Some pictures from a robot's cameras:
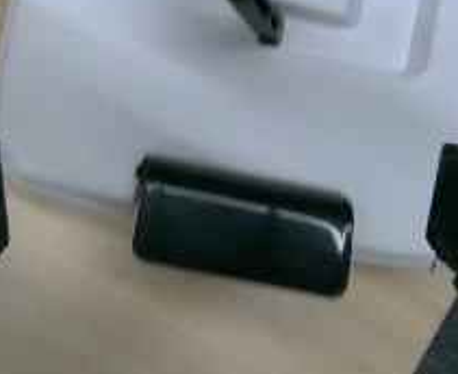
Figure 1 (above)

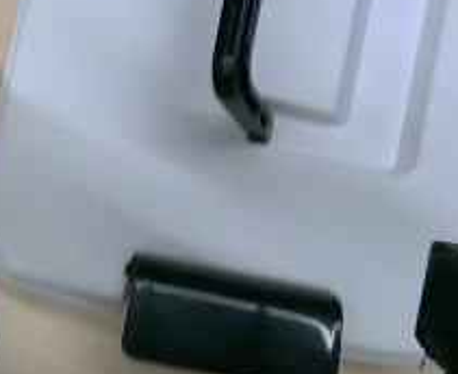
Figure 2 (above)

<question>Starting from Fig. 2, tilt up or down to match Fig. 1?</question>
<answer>Down.</answer>
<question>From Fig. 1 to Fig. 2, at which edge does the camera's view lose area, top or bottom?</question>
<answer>Bottom.</answer>
